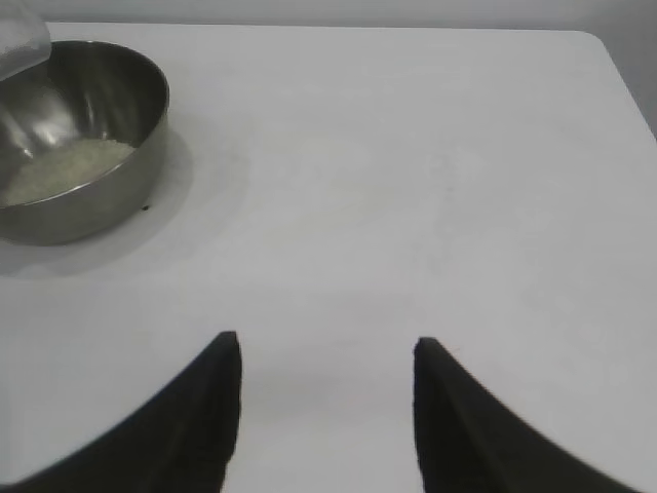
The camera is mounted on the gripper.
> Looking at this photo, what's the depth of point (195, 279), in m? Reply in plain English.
The range from the camera to point (195, 279) is 0.408m.
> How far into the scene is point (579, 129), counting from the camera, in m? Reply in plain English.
Looking through the camera, point (579, 129) is about 0.517m away.
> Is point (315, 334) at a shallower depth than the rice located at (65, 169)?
yes
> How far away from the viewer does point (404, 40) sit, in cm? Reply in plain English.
Along the camera's viewing axis, point (404, 40) is 62.4cm out.
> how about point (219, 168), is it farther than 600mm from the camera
no
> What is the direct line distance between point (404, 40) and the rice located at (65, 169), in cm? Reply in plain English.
The vector from point (404, 40) to the rice located at (65, 169) has a length of 39.6cm.
